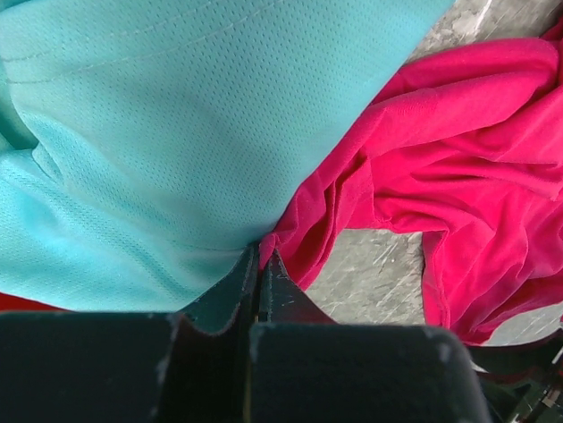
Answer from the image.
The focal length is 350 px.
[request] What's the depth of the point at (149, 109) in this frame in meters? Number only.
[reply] 0.110
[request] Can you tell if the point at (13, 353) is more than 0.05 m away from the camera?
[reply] no
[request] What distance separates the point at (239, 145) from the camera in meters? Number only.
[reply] 0.120
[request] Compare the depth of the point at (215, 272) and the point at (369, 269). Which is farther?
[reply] point at (369, 269)
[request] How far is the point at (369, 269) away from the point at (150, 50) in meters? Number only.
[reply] 0.287
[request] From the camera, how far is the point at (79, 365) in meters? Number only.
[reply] 0.031
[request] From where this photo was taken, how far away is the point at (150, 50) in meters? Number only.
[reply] 0.096
